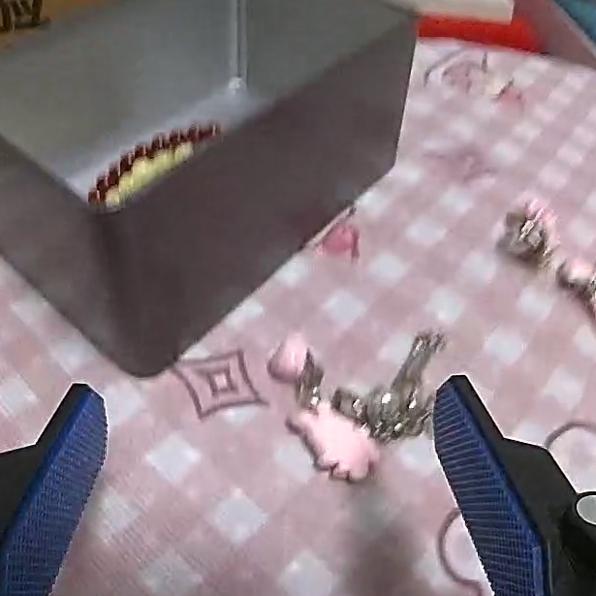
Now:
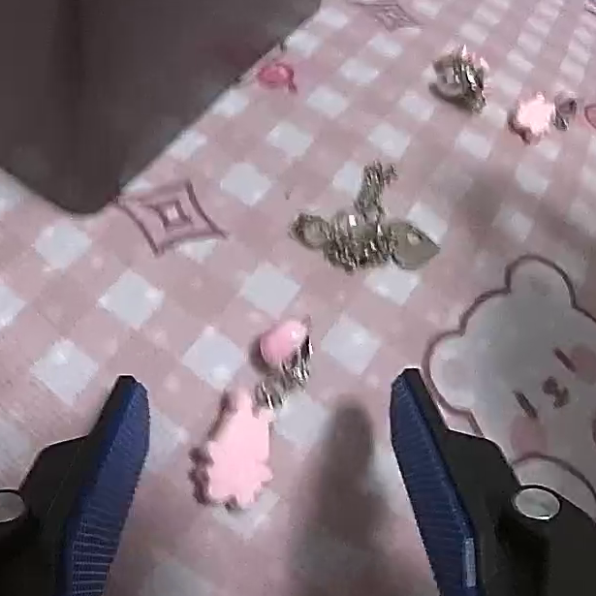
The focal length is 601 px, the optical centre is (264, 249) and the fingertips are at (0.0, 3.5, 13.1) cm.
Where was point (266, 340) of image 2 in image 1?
[288, 502]
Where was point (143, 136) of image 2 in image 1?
[203, 307]
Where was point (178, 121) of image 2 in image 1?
[241, 290]
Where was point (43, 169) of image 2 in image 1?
[108, 335]
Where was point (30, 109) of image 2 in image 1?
[91, 288]
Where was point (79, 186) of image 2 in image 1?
[137, 355]
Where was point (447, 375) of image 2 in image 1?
[462, 548]
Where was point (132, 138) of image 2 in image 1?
[186, 314]
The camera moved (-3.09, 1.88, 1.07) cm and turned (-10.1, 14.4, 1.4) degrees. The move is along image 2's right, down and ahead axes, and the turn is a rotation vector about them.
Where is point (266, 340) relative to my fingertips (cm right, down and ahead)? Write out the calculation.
Same point in image 1: (288, 502)
Lens distortion: significant, but it mostly cancels in the depth
Without the rotation = (288, 502) rotated by (10.1, -14.4, -1.4) degrees = (142, 389)
Shift in x = 142 − 266 = -124 px
Pixels from centre = 142 − 264 = -122 px
Depth = (focal length × move right − pixels from centre × move ahead) ÷ shift = (601 × (-3.09) − (-122) × 1.07) ÷ (-124) = (-1857.09 − (-130.54)) ÷ (-124) = -1726.55 ÷ (-124) = 13.9 cm
Right of the camera = (x − centre x) × depth ÷ focal length = (266 − 264) × 13.9 ÷ 601 = 0.0 cm
Down from the camera = (y − centre y) × depth ÷ focal length = (340 − 249) × 13.9 ÷ 601 = 2.1 cm
From the fingertips = (right, down, depth) − fingertips = (0.0, 2.1, 13.9) − (0.0, 3.5, 13.1) = (0.0, -1.4, 0.8) cm
Between the fingers? maybe
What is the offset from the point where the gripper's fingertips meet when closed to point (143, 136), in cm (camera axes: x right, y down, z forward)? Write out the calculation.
Same point in image 1: (203, 307)
Lens distortion: small
Without the rotation = (203, 307) rotated by (10.1, -14.4, -1.4) degrees = (43, 204)
Shift in x = 43 − 143 = -100 px
Pixels from centre = 43 − 264 = -221 px
Depth = (focal length × move right − pixels from centre × move ahead) ÷ shift = (601 × (-3.09) − (-221) × 1.07) ÷ (-100) = (-1857.09 − (-236.47)) ÷ (-100) = -1620.62 ÷ (-100) = 16.2 cm
Right of the camera ≈ -3.4 cm
Down from the camera ≈ -3.2 cm
From the fingertips = (right, down, depth) − fingertips = (-3.4, -3.2, 16.2) − (0.0, 3.5, 13.1) = (-3.4, -6.7, 3.1) cm
Between the fingers? no
